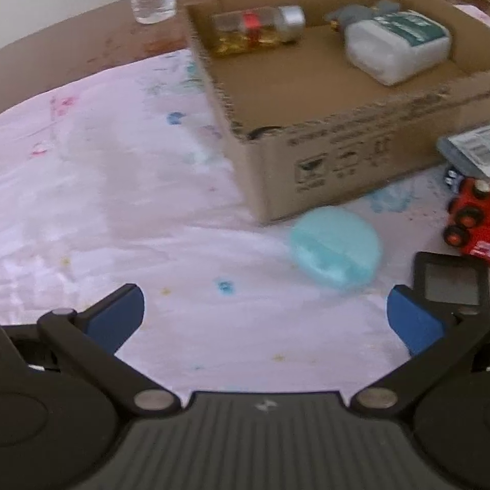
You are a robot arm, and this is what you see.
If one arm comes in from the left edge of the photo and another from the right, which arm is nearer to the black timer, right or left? right
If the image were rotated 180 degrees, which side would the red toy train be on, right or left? left
